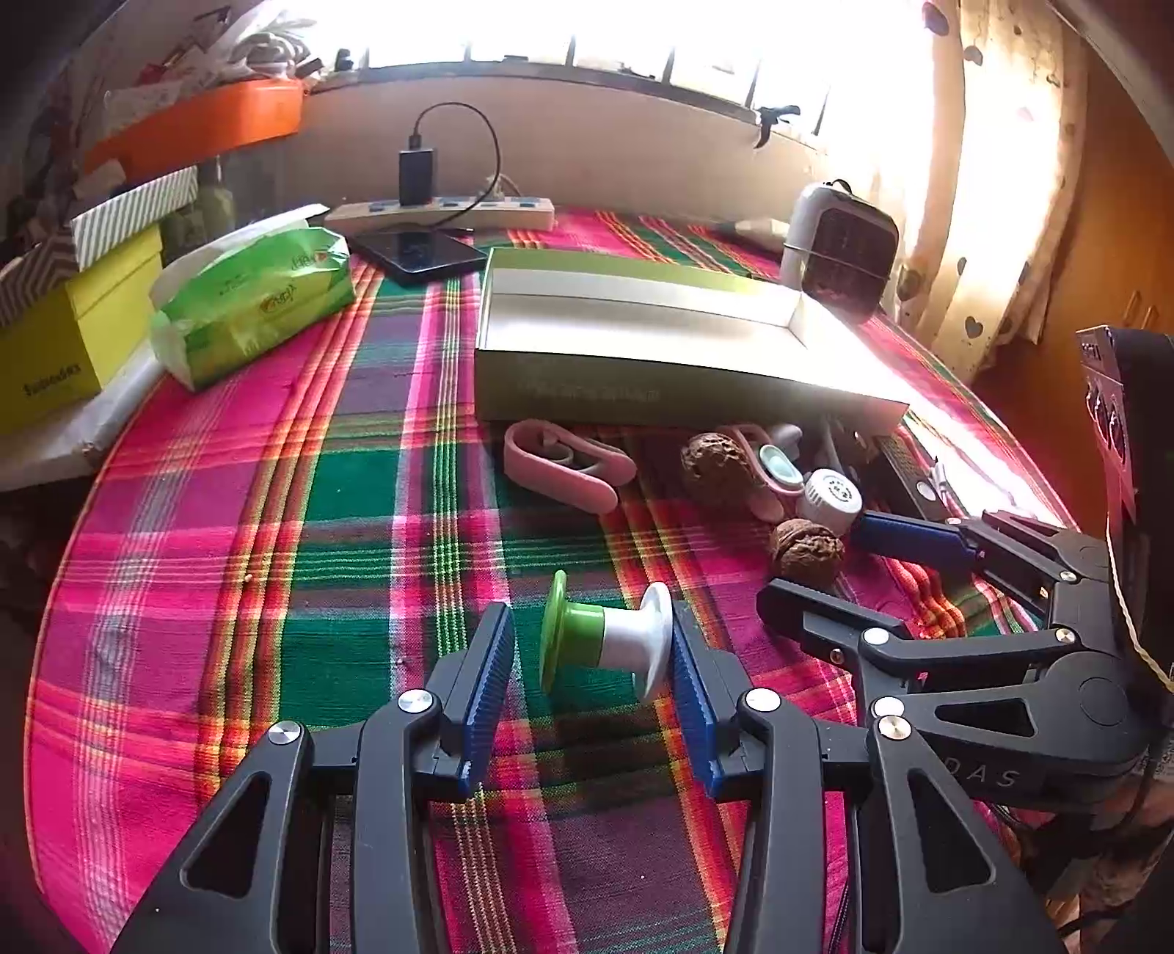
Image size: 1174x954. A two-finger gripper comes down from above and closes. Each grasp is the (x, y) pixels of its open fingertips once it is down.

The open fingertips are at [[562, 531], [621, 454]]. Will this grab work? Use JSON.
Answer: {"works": true}

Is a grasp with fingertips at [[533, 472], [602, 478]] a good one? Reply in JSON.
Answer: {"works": false, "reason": "too_narrow"}

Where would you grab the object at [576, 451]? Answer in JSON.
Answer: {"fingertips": [[478, 469], [654, 481]]}

